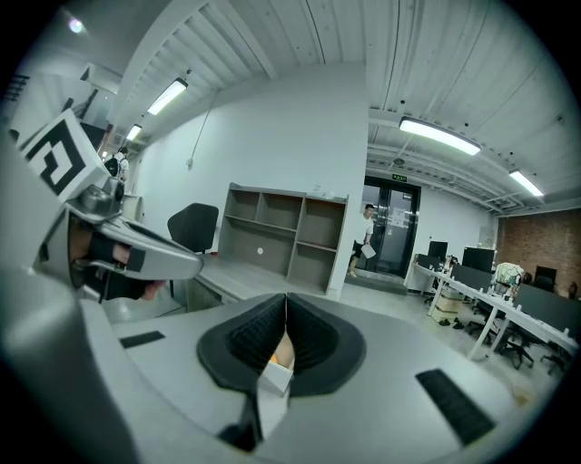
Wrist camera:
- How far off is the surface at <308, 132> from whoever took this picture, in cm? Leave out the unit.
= 93.7
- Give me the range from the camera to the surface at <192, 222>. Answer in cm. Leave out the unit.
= 89.2
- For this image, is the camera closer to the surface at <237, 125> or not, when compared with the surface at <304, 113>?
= no
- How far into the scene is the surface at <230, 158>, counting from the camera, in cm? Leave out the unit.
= 120.5
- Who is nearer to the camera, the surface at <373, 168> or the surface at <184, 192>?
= surface at <184, 192>
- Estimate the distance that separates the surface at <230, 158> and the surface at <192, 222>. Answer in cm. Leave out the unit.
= 73.5
